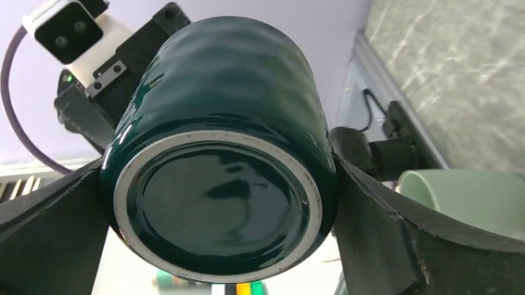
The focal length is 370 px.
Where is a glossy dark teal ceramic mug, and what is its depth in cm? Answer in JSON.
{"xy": [221, 193], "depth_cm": 11.6}
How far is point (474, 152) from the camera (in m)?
0.425
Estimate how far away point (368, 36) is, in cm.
69.4
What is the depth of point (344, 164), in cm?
12.8
